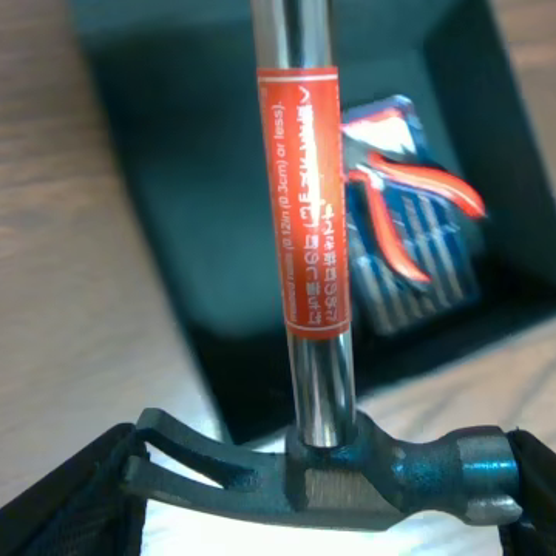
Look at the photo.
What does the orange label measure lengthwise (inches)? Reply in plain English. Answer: In real life, the orange label is about 1.4 inches long.
